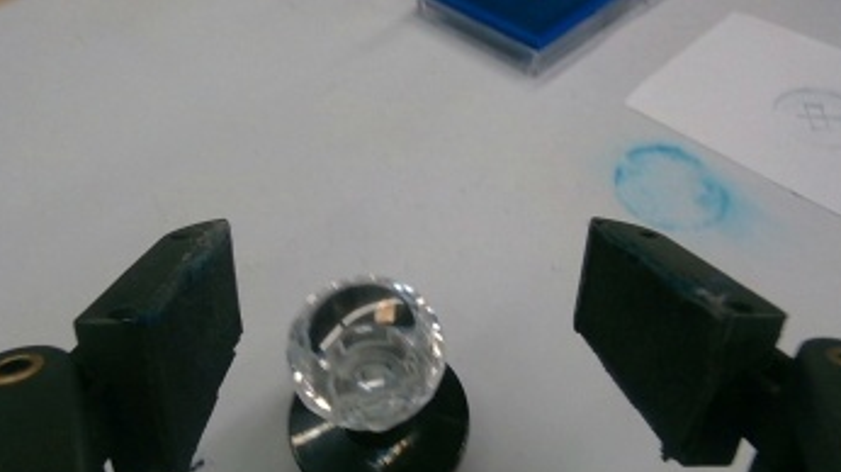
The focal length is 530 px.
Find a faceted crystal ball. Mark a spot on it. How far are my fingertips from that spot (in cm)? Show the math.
Where the fingertips would meet: at (405, 267), depth ≈ 10.8 cm
Faceted crystal ball: at (365, 334), depth ≈ 12.8 cm
Forward = object depth - fingertip depth = 12.8 - 10.8 = 2.0 cm
Right of the fingertips ≈ -0.9 cm
Down from the fingertips ≈ 1.5 cm
Straight-line distance = √(forward² + right² + down²) = √(2.0² + (-0.9)² + 1.5²) = 2.7 cm
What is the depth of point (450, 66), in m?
0.280
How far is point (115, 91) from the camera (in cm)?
28.9
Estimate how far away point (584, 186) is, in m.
0.228
